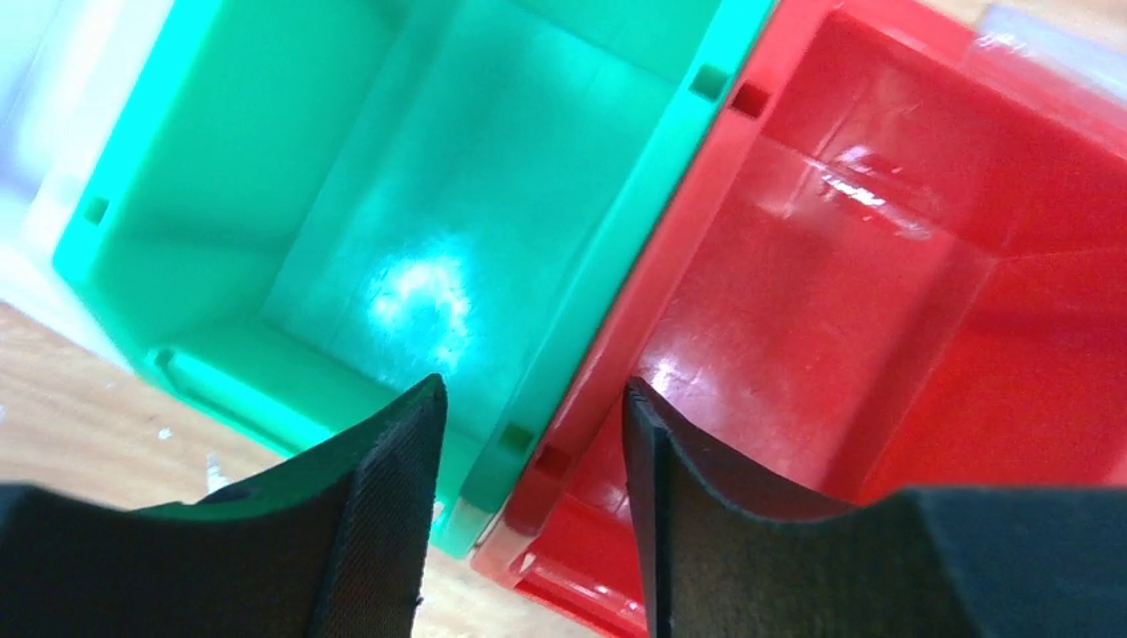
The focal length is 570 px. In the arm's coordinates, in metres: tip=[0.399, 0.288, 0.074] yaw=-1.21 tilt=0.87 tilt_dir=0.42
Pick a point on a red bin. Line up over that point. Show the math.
Red bin: at (871, 311)
Spot straight below the gripper: (535, 390)
Error right in the picture: about 0.108 m
Error up in the picture: about 0.021 m
Picture right, in the arm's axes = (cos(yaw), sin(yaw)) = (cos(-1.21), sin(-1.21)) = (0.353, -0.936)
Picture up, in the arm's axes = (-sin(yaw), cos(yaw)) = (0.936, 0.353)
Move = error right * picture right + error up * picture up = 0.108 * (0.353, -0.936) + 0.021 * (0.936, 0.353) = (0.058, -0.094) m
Target = tip + move = (0.399, 0.288) + (0.058, -0.094) = (0.457, 0.194) m
Length of the move = sqrt(0.058^2 + (-0.094)^2) = 0.110 m
Lined up to begin with (within 0.02 m)? 0.110 >= 0.02, so no
